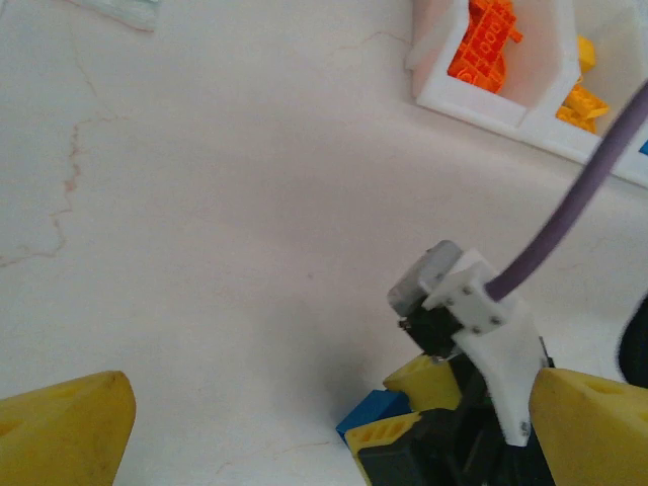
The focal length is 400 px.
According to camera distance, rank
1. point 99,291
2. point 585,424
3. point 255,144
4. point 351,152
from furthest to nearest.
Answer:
1. point 351,152
2. point 255,144
3. point 99,291
4. point 585,424

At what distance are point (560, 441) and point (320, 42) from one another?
34.1 cm

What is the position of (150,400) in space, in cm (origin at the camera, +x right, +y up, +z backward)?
(-10.3, -9.3, -23.3)

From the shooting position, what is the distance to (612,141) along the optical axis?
12.1 cm

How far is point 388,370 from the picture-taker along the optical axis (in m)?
0.297

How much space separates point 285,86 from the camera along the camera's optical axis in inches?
12.52

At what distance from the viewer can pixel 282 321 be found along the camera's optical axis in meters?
0.274

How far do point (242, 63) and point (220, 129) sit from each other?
0.201 ft

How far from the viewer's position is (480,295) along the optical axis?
5.92 inches

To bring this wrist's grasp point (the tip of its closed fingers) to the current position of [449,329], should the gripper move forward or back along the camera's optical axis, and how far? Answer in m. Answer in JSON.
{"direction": "forward", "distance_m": 0.065}

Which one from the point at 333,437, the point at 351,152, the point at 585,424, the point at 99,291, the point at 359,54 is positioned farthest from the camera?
the point at 359,54

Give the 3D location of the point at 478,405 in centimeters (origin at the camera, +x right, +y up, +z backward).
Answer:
(6.9, -7.3, -17.6)

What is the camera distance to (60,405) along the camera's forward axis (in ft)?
0.242

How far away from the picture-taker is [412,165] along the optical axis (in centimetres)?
35.0

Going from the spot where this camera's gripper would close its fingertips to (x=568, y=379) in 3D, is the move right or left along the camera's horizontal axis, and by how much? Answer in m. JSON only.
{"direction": "right", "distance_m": 0.049}

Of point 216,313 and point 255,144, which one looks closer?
point 216,313

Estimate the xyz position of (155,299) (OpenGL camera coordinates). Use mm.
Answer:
(-105, -35, -247)

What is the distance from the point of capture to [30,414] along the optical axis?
7.1 centimetres

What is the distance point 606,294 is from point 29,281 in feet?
1.644

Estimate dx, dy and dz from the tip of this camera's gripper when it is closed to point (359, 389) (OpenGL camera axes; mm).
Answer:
(24, -70, -191)

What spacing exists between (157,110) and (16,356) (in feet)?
0.566

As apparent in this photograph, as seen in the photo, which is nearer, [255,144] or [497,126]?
[255,144]

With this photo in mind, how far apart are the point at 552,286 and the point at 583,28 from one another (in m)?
0.297

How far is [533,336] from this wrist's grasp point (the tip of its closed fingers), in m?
0.132

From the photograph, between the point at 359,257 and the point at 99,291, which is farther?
the point at 359,257

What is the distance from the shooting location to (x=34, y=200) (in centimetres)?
23.4

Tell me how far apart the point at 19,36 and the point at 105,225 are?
0.133 meters
